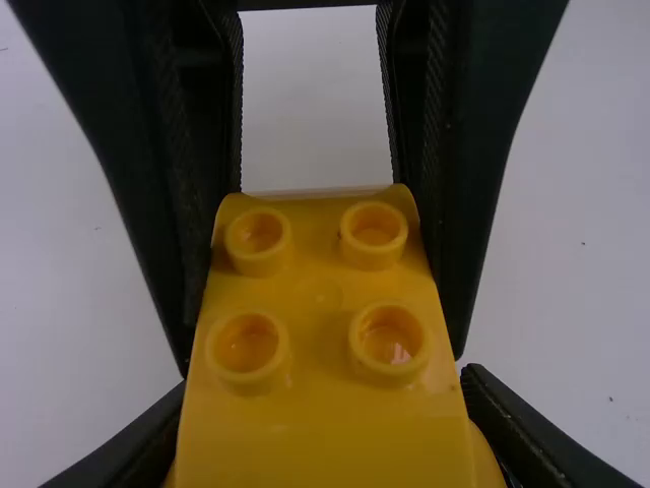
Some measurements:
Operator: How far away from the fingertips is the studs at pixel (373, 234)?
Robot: 2.0 inches
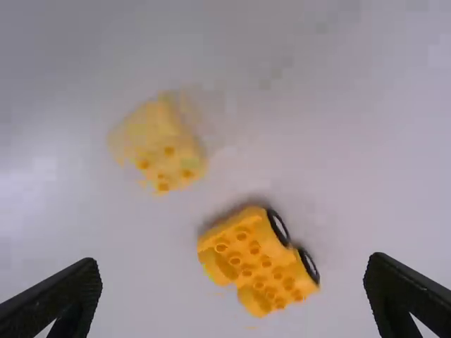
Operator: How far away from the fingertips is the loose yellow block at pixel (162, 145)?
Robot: 3.3 inches
